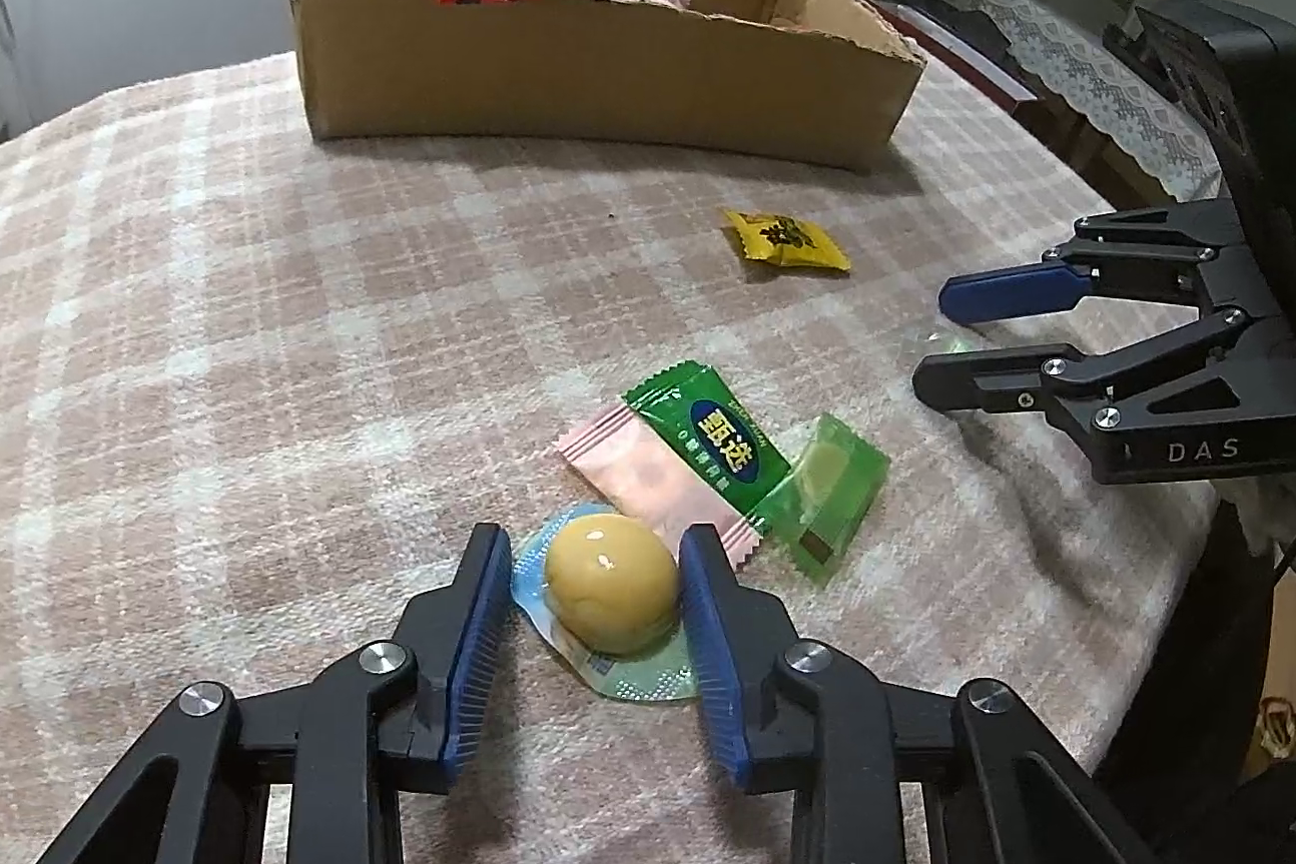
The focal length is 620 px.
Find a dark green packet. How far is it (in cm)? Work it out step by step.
Position in the image: (687, 400)
Endpoints: (656, 373), (773, 487)
Size in the image = sqrt((773 - 656)^2 + (487 - 373)^2) = 163 px
Real size ≈ 4.0 cm
Distance = focal length * real size / size in the image = 620 * 4.0 / 163 = 15.2 cm
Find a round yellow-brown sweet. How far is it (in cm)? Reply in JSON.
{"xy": [609, 573], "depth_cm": 11.0}
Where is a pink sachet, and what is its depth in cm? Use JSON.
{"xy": [615, 451], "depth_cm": 14.1}
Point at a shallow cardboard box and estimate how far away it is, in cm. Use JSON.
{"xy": [776, 62], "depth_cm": 20.2}
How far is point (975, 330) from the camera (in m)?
0.203
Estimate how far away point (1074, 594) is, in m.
0.140
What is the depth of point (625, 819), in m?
0.095
